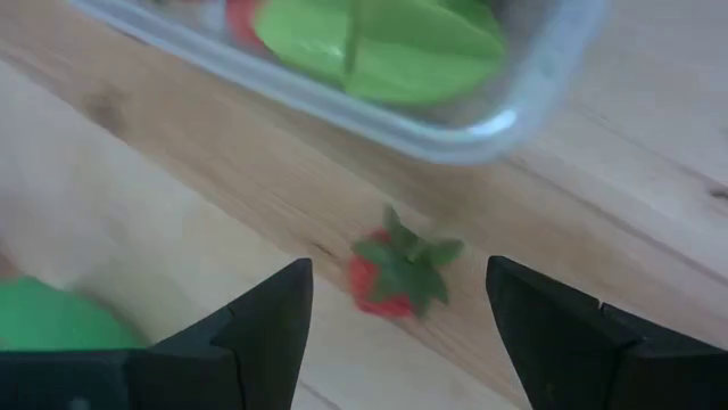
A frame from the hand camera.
**How far is the leafy plant displaced sideways from the gripper fingers? (in millimetres)**
3 millimetres right, more or less.

**distance from camera to the leafy plant? (in millimetres)**
Roughly 122 millimetres from the viewpoint.

